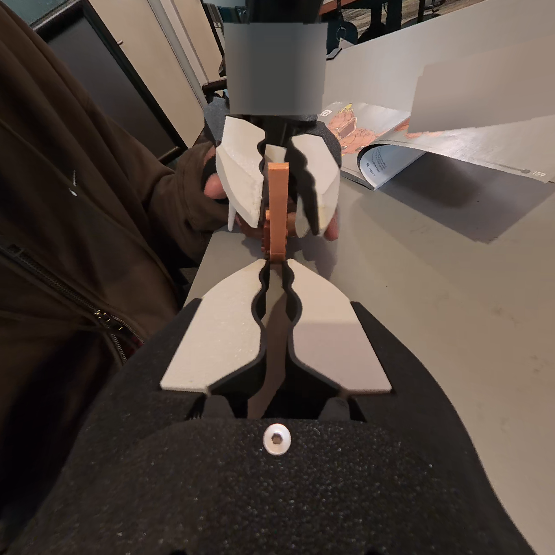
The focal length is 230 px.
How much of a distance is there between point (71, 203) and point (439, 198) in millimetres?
364

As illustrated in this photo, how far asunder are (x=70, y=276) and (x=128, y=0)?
9.829ft

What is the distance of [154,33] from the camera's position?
7.121ft

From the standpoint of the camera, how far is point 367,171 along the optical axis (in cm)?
24.6

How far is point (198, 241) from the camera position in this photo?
0.328 m

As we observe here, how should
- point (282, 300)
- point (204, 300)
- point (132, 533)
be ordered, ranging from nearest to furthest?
1. point (132, 533)
2. point (204, 300)
3. point (282, 300)

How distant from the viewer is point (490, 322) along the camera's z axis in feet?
0.507

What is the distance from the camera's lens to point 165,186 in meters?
0.333

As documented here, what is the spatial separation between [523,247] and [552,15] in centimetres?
42.2

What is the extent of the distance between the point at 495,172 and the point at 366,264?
0.151 meters

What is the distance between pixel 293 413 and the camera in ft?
0.529

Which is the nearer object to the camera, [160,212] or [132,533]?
[132,533]

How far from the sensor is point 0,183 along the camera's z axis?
192mm

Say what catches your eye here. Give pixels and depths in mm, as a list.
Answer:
- bench [420,300]: 176 mm

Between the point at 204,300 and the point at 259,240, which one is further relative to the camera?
the point at 259,240

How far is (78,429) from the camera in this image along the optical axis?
25.1 centimetres

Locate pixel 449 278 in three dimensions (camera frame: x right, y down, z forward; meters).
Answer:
(0.131, 0.001, 0.178)

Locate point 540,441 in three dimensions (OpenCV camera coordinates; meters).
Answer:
(0.136, 0.084, 0.120)
